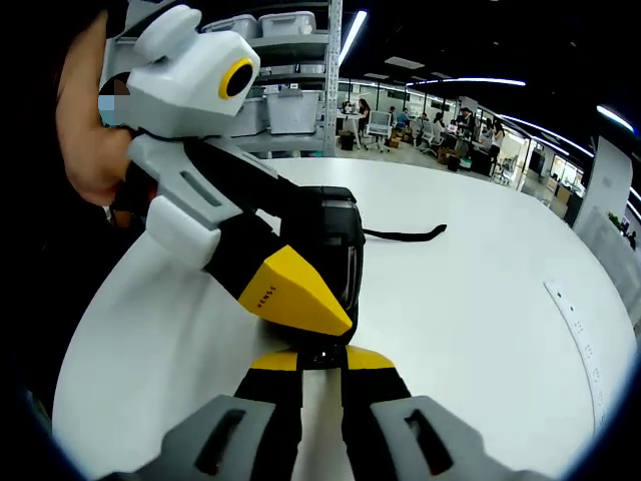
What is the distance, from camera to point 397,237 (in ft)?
0.736

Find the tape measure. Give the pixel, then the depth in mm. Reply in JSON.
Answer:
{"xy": [331, 242], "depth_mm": 97}

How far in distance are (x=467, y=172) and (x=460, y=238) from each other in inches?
168.72

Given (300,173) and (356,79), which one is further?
(356,79)

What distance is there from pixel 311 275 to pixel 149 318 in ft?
0.521

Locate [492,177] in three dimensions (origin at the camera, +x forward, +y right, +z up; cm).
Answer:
(339.7, 372.2, 153.9)

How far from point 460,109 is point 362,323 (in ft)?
21.210

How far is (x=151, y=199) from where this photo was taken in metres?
0.069

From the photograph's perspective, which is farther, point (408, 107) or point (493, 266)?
point (408, 107)

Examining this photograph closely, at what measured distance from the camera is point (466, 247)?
0.732 feet

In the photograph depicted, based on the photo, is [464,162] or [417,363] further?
[464,162]

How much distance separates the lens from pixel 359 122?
141.61 inches

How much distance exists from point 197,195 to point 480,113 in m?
6.713

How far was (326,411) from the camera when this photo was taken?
94 mm

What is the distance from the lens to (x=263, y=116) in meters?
1.094

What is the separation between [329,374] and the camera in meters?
0.113

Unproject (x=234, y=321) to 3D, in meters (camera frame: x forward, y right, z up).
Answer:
(0.142, -0.066, -0.055)

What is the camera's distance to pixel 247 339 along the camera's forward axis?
0.130 m
